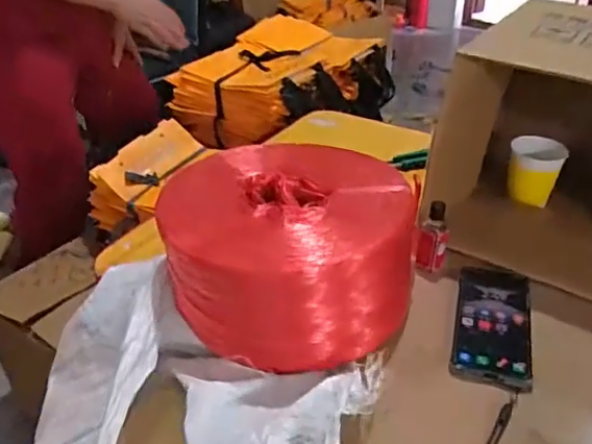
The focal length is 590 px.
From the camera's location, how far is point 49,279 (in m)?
1.240

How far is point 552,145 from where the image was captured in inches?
29.89

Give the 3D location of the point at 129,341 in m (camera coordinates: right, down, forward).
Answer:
(-0.167, 0.120, 0.590)

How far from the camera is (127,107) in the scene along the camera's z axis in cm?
165.1

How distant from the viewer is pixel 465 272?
69.0 cm

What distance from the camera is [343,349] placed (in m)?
0.583

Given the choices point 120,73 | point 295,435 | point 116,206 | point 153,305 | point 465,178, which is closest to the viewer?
point 295,435

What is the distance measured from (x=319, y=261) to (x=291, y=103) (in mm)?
726

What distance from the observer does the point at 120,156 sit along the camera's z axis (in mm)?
1210

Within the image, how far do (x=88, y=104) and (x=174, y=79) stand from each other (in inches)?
14.07

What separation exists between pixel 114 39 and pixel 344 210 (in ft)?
3.870

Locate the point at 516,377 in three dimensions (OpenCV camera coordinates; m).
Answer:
(0.208, 0.147, 0.556)

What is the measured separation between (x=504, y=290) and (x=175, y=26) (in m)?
0.906

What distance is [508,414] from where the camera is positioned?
0.528 m

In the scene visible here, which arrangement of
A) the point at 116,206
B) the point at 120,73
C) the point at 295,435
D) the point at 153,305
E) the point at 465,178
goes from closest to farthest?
the point at 295,435 → the point at 153,305 → the point at 465,178 → the point at 116,206 → the point at 120,73

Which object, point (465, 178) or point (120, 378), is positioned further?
point (465, 178)

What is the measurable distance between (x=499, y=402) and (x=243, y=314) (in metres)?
0.249

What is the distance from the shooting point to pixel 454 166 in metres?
0.716

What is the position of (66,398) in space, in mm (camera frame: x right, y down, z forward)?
(-258, 198, 659)

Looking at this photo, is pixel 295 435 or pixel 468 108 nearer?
pixel 295 435

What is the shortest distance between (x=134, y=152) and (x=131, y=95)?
1.623ft

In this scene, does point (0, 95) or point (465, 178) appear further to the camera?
point (0, 95)

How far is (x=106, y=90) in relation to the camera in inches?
62.20
